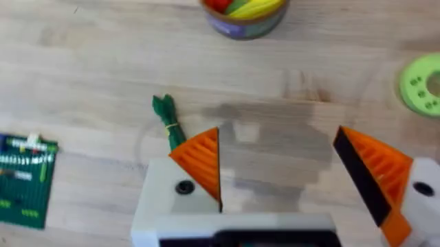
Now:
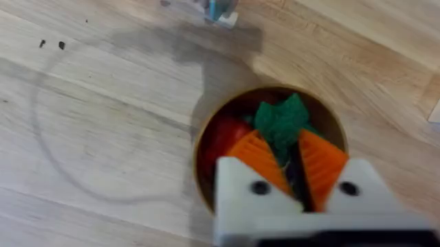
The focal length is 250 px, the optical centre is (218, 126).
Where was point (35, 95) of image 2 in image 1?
[108, 13]
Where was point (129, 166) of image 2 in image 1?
[171, 44]
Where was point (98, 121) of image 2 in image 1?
[146, 19]
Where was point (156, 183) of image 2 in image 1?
[191, 52]
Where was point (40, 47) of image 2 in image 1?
out of view
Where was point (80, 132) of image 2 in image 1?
[136, 29]
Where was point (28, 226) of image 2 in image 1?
[116, 100]
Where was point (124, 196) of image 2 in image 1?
[172, 67]
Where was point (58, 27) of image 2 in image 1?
out of view
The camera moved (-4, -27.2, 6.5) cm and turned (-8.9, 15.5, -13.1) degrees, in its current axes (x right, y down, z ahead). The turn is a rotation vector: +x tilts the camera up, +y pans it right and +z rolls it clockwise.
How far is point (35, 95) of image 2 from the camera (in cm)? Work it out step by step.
Match in image 1: (108, 13)
Lens distortion: small
Corrected for the turn = (108, 13) rotated by (8.9, -15.5, 13.1) degrees = (41, -102)
Shift in y = -102 - 95 = -197 px
Pixels from centre = -102 - 126 = -228 px
Depth = (focal length * move down - pixels from centre * move ahead) / shift = (250 * (-27.2) - (-228) * 6.5) / (-197) = (-6800 - (-1482)) / (-197) = -5318 / (-197) = 27.0 cm
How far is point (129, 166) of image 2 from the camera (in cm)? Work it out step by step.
Match in image 1: (171, 44)
Lens distortion: small
Corrected for the turn = (171, 44) rotated by (8.9, -15.5, 13.1) degrees = (118, -30)
Shift in y = -30 - 166 = -196 px
Pixels from centre = -30 - 126 = -156 px
Depth = (focal length * move down - pixels from centre * move ahead) / shift = (250 * (-27.2) - (-156) * 6.5) / (-196) = (-6800 - (-1014)) / (-196) = -5786 / (-196) = 29.5 cm
